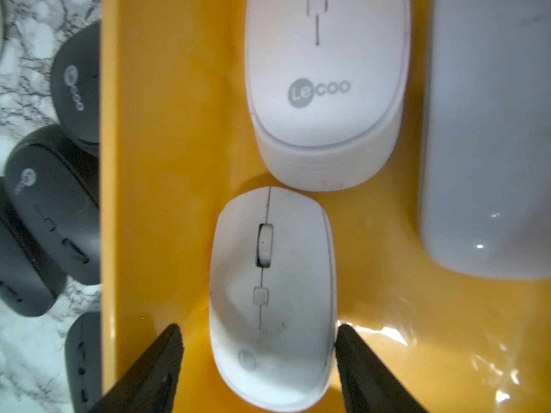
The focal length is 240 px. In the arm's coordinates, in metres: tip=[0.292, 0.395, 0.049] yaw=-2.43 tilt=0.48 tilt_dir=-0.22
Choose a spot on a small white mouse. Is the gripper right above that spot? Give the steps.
Small white mouse: at (273, 294)
Spot straight below the gripper: (262, 342)
Offset right in the image ≈ 0.005 m
Offset up in the image ≈ 0.021 m
Image right, in the arm's axes = (cos(yaw), sin(yaw)) = (cos(-2.43), sin(-2.43)) = (-0.757, -0.653)
Image up, in the arm's axes = (-sin(yaw), cos(yaw)) = (0.653, -0.757)
Move = offset right × image right + offset up × image up = 0.005 × (-0.757, -0.653) + 0.021 × (0.653, -0.757) = (0.010, -0.019) m
New position = tip + move = (0.292, 0.395) + (0.010, -0.019) = (0.302, 0.376) m
Length of the move = √(0.010² + (-0.019)²) = 0.021 m
Lined up (within 0.02 m)? 0.021 ≥ 0.02, so no
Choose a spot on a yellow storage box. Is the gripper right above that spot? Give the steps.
Yellow storage box: at (157, 183)
Spot straight below the gripper: (262, 342)
Offset right in the image ≈ -0.033 m
Offset up in the image ≈ 0.059 m
Image right, in the arm's axes = (cos(yaw), sin(yaw)) = (cos(-2.43), sin(-2.43)) = (-0.757, -0.653)
Image up, in the arm's axes = (-sin(yaw), cos(yaw)) = (0.653, -0.757)
Move = offset right × image right + offset up × image up = -0.033 × (-0.757, -0.653) + 0.059 × (0.653, -0.757) = (0.064, -0.023) m
New position = tip + move = (0.292, 0.395) + (0.064, -0.023) = (0.356, 0.372) m
Length of the move = √(0.064² + (-0.023)²) = 0.068 m
Lined up (within 0.02 m)? 0.068 ≥ 0.02, so no
